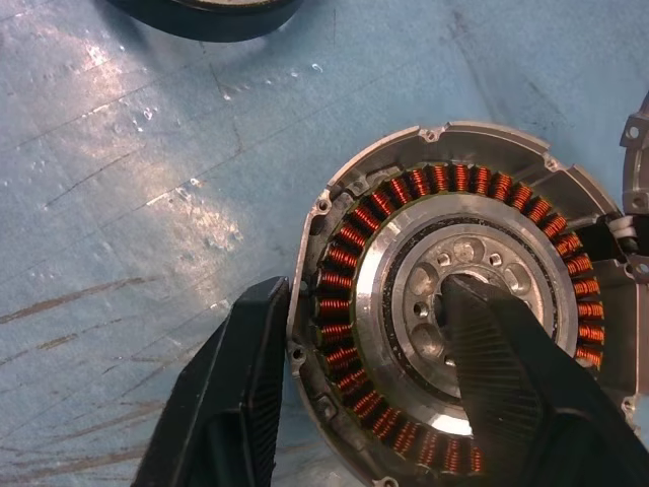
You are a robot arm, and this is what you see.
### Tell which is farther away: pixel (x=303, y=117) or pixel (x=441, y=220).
pixel (x=303, y=117)

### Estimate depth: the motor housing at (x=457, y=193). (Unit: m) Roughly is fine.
0.11

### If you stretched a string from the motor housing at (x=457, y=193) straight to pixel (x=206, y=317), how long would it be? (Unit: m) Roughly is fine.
0.08

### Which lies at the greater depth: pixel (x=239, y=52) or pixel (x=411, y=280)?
pixel (x=239, y=52)

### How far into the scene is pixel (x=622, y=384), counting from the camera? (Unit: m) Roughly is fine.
0.11

